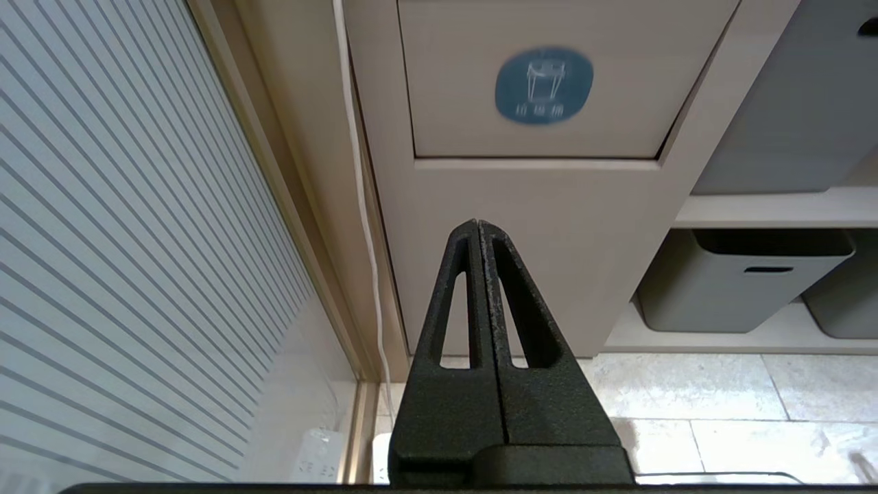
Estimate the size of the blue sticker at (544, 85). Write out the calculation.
Physical span ~ 10.0 cm
Edges: (496, 85), (591, 85)
Span in the image = 591 - 496 = 95 px
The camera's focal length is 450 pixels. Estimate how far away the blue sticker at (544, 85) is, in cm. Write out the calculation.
Distance from the camera = focal length * physical span / span in the image = 450 * 10.0 / 95 = 47.4 cm
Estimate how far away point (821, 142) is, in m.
0.578
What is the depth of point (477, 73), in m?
0.461
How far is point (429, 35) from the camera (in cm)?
42.5
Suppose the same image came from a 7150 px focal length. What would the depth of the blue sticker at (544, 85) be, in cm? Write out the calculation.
Distance from the camera = focal length * physical span / span in the image = 7150 * 10.0 / 95 = 752.6 cm
